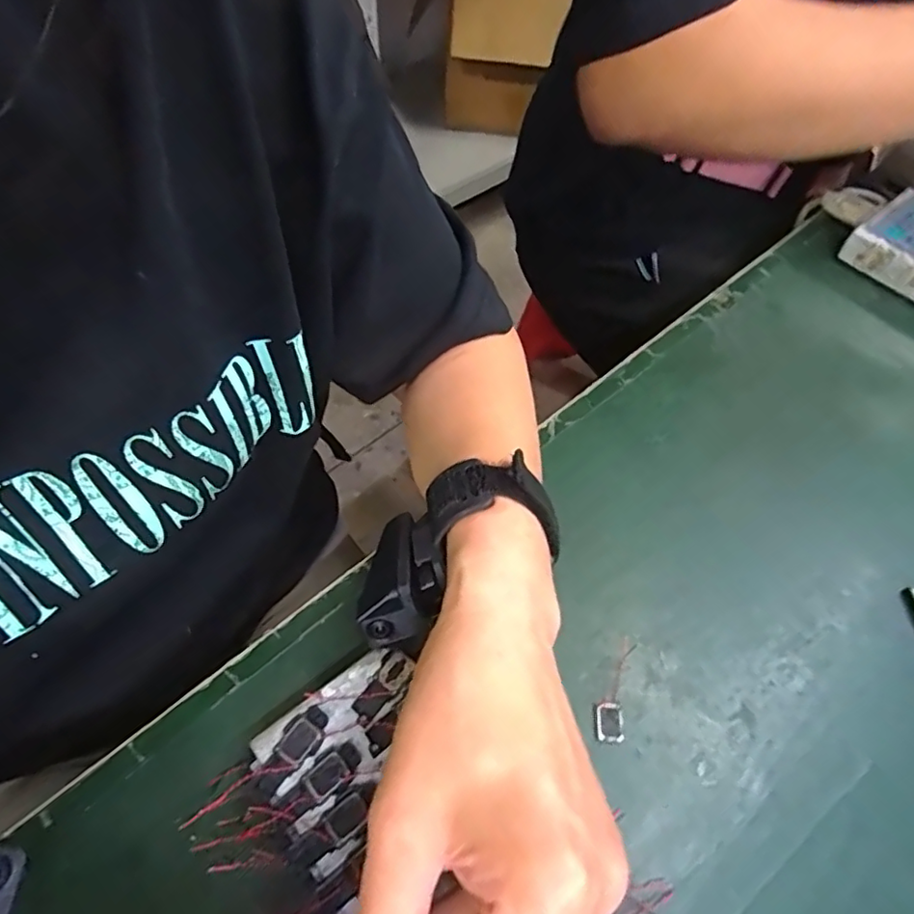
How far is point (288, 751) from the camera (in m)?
0.245
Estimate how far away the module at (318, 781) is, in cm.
24.2
